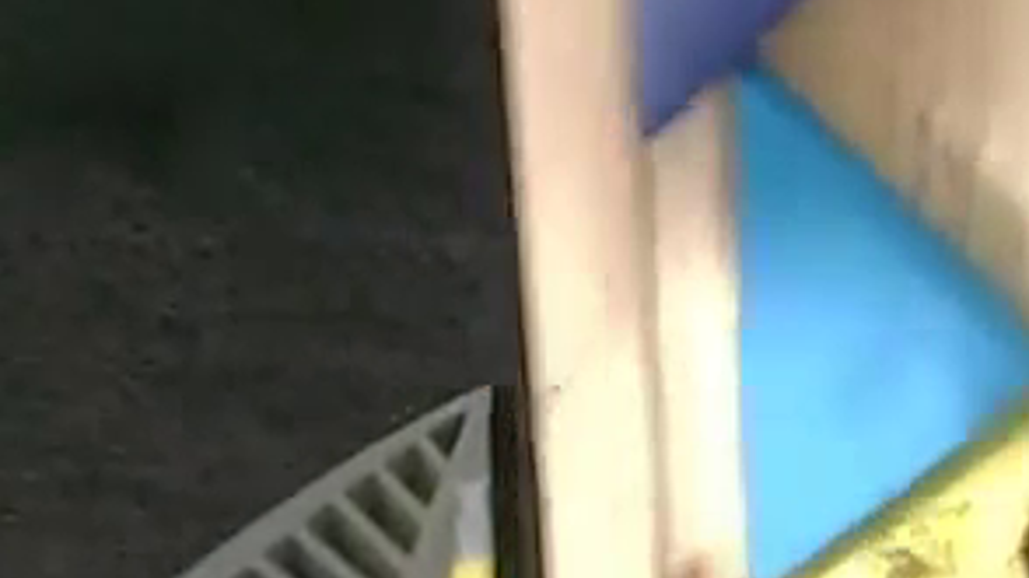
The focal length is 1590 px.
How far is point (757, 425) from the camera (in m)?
0.139
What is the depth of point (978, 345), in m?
0.132
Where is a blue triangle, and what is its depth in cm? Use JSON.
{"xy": [883, 348], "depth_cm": 13.3}
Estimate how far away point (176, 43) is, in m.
0.142
